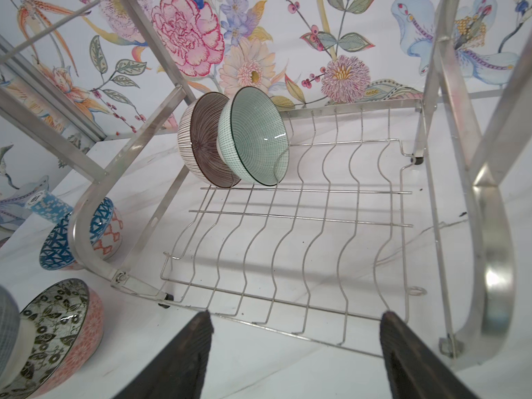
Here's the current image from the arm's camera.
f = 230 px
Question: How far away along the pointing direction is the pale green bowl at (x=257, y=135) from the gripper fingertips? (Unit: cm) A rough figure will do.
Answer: Around 26 centimetres to go.

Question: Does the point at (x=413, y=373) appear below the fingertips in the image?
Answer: Yes.

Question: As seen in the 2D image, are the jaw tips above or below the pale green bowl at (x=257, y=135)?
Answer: In the 2D image, the jaw tips are below the pale green bowl at (x=257, y=135).

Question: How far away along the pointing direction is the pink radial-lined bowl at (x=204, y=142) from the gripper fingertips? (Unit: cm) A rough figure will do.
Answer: Around 21 centimetres to go.

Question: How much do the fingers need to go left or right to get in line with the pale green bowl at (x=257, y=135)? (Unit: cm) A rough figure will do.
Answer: 5 centimetres left.

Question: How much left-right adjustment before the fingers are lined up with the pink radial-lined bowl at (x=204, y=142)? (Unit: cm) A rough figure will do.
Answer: Around 10 centimetres left.

